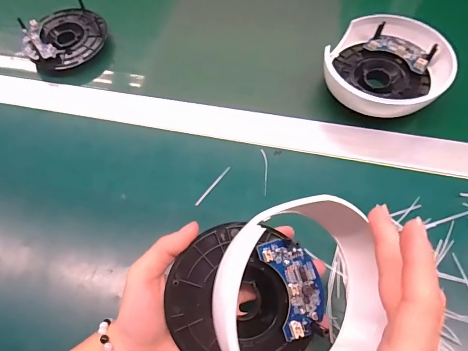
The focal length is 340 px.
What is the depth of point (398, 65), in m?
0.331
